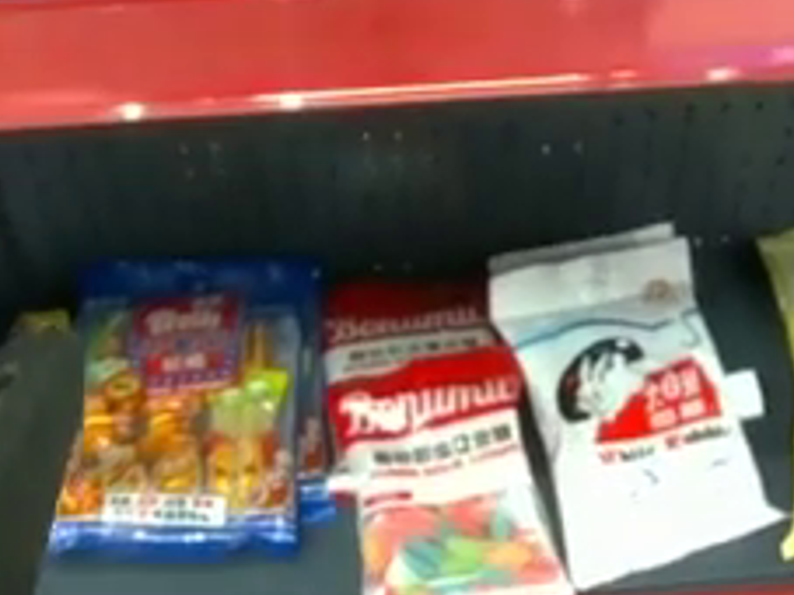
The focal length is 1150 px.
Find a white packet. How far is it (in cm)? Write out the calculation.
Position in the image: (662, 495)
Edge pixels: (584, 258), (679, 558)
Span in the image = sqrt((679 - 584)^2 + (558 - 258)^2) = 315 px
Physical span ≈ 21.2 cm
Distance = focal length * physical span / span in the image = 1150 * 21.2 / 315 = 77.4 cm
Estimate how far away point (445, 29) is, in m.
0.367
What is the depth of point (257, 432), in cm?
72.4
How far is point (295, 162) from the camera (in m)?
0.776
